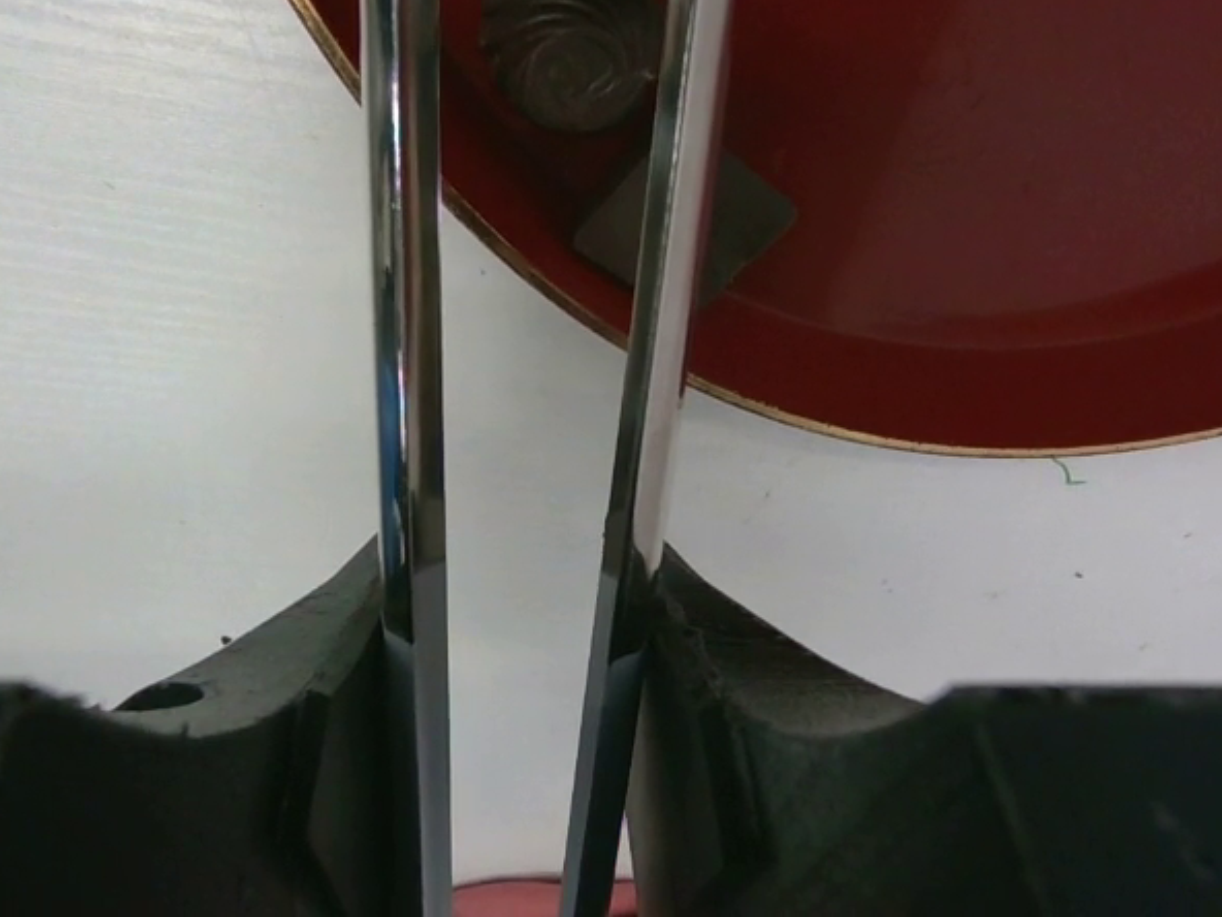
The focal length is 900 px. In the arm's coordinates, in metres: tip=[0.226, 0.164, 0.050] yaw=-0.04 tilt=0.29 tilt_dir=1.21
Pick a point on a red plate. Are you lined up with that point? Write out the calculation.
Red plate: at (1068, 120)
Spot straight below the gripper: (498, 381)
Offset right in the picture ≈ 0.103 m
Offset up in the picture ≈ 0.053 m
Picture right, in the arm's axes = (cos(yaw), sin(yaw)) = (cos(-0.04), sin(-0.04)) = (0.999, -0.040)
Picture up, in the arm's axes = (-sin(yaw), cos(yaw)) = (0.040, 0.999)
Move = offset right × picture right + offset up × picture up = 0.103 × (0.999, -0.040) + 0.053 × (0.040, 0.999) = (0.105, 0.049) m
Goal = tip + move = (0.226, 0.164) + (0.105, 0.049) = (0.331, 0.213) m
Distance to move = √(0.105² + 0.049²) = 0.116 m
Lined up (within 0.02 m)? 0.116 ≥ 0.02, so no
